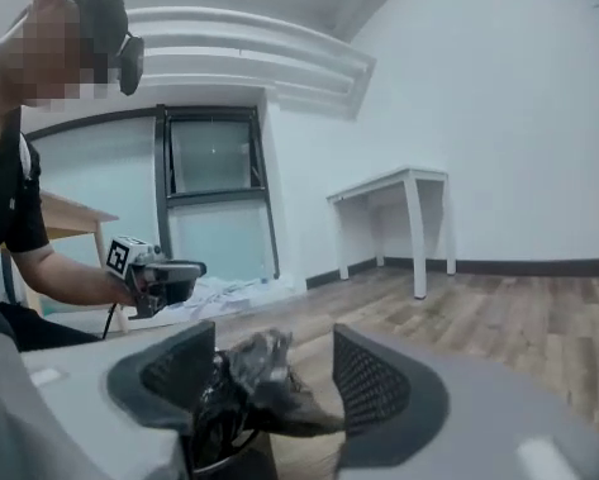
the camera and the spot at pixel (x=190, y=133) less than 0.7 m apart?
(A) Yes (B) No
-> B
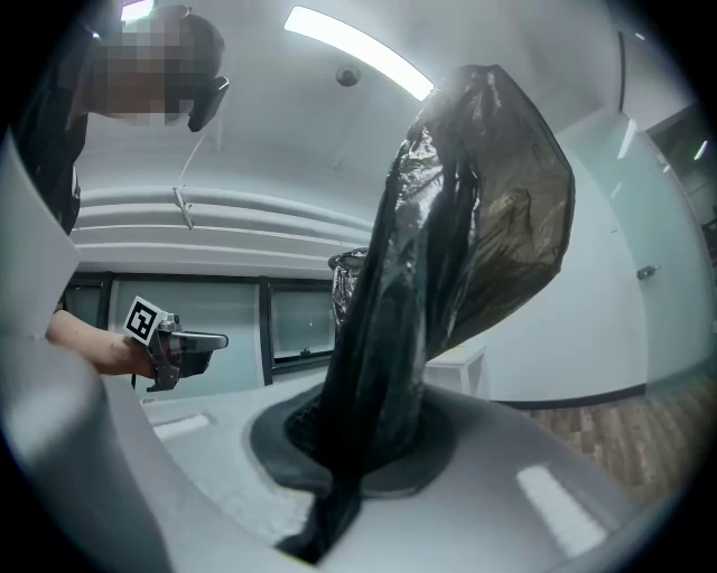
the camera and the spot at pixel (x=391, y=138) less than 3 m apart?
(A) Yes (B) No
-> A
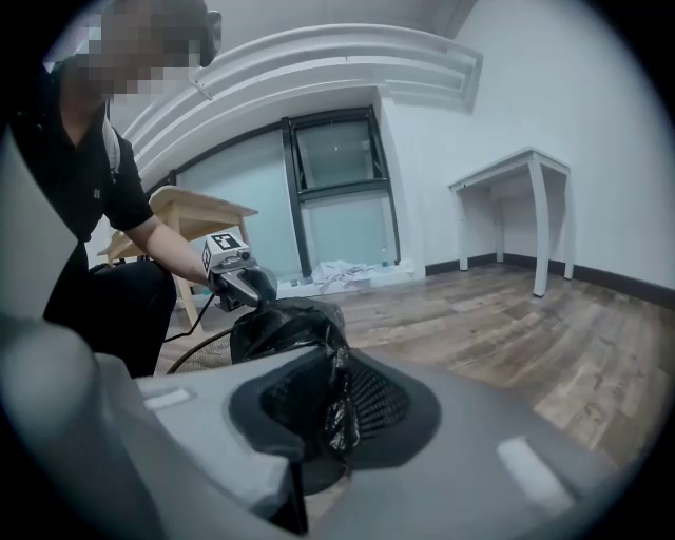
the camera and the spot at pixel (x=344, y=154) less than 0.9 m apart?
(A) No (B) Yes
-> A
